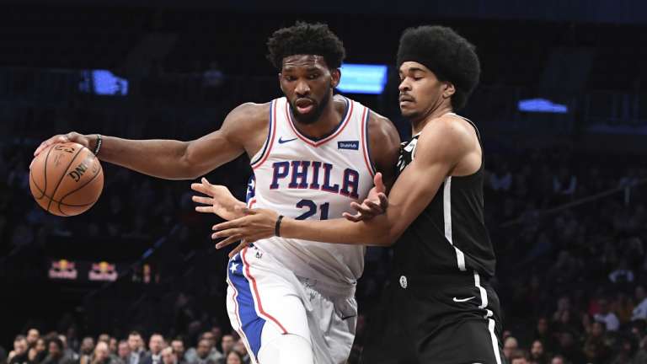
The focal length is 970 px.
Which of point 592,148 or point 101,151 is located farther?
point 592,148

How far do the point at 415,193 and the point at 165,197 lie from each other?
596 inches

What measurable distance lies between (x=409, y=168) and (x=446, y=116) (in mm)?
288

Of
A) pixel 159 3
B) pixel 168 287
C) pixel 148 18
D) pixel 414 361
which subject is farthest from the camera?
pixel 148 18

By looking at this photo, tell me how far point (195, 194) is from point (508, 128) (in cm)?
604

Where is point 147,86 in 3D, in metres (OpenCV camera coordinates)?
(-3.52, -1.92, 19.44)

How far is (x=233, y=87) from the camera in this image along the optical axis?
1941cm

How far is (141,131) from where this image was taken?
61.5 feet

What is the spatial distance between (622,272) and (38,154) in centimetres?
1110

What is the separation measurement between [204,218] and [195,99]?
9.60ft

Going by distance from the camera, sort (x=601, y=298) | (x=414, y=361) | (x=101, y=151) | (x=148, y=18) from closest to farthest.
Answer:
1. (x=414, y=361)
2. (x=101, y=151)
3. (x=601, y=298)
4. (x=148, y=18)

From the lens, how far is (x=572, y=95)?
1869 centimetres

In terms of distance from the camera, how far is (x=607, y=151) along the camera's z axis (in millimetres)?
19188

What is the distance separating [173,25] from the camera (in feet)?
81.9

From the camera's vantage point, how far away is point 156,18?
25.1m

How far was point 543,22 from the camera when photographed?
929 inches

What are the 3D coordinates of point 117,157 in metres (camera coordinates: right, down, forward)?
(-1.12, -0.13, 5.27)

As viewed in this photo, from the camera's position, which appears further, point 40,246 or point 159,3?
point 159,3

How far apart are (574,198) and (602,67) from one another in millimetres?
6833

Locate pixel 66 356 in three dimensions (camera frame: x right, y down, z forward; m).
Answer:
(-3.83, 2.60, 14.41)

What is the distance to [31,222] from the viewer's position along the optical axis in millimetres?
18875

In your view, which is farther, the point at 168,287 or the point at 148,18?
the point at 148,18

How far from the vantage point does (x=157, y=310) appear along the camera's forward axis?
1638cm
